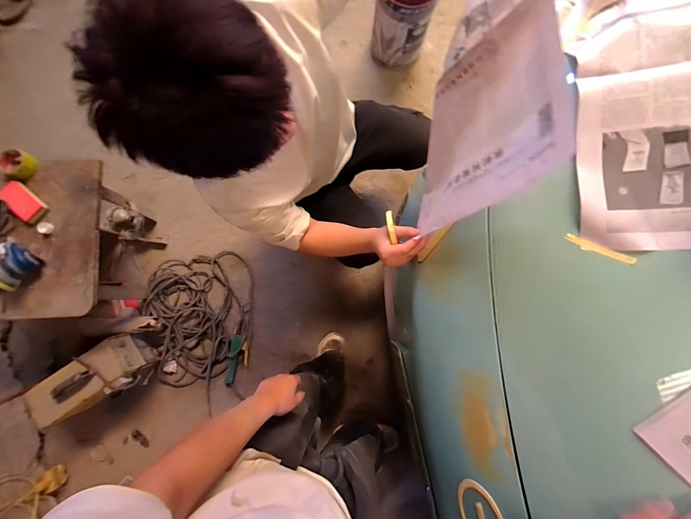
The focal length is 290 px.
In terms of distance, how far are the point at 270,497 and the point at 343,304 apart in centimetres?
101.7

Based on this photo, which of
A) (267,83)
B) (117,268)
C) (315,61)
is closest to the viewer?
(267,83)

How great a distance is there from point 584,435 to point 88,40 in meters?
0.80

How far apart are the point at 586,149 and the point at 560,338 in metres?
0.30

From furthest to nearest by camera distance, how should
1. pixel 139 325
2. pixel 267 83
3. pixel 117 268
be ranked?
pixel 117 268
pixel 139 325
pixel 267 83

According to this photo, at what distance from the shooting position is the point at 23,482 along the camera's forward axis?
1194mm

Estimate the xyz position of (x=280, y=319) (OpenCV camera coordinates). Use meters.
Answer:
(-0.307, 0.282, 1.378)

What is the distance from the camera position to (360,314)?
1.40 metres

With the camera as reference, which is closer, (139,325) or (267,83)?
(267,83)

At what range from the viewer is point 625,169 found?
43.4 centimetres

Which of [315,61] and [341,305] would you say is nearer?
[315,61]

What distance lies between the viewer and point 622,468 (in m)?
0.40

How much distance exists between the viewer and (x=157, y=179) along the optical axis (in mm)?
1431

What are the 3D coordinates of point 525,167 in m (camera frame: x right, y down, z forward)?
(0.228, -0.117, 0.370)

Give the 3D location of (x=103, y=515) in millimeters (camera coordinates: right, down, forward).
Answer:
(-216, 228, 260)

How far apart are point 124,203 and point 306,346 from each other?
100.1 cm

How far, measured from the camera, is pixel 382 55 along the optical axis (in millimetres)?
1433

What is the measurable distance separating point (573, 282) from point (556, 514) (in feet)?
1.17

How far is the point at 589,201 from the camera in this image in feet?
1.44

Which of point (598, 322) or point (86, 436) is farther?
point (86, 436)

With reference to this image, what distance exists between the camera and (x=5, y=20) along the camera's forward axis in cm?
162.4

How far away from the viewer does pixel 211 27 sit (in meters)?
0.28

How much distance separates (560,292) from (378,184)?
3.479 feet
